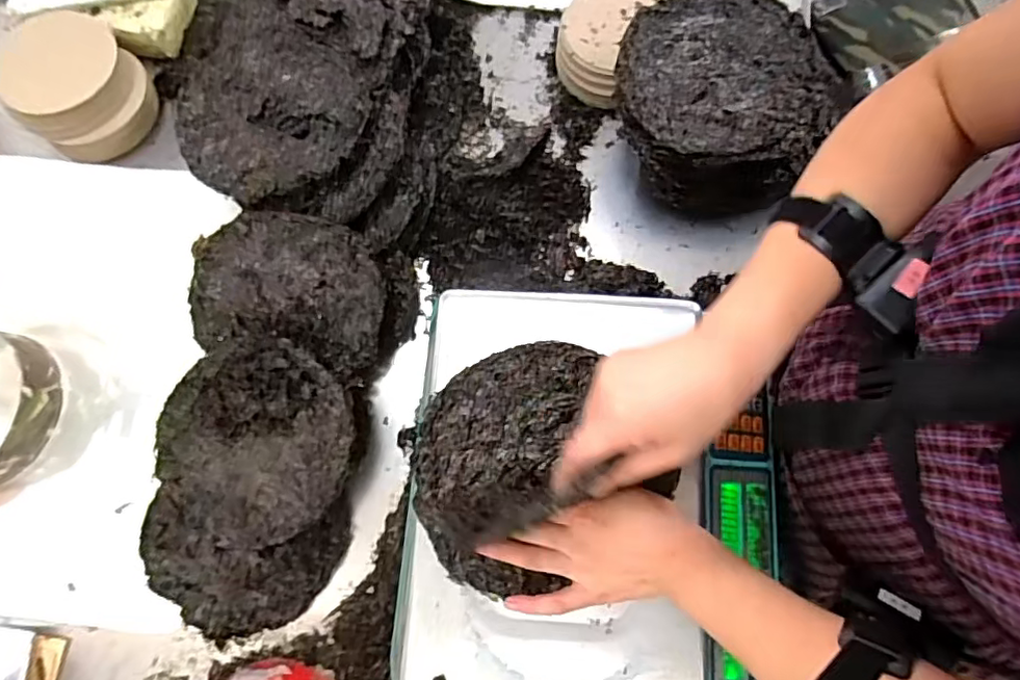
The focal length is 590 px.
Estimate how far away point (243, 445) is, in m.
0.577
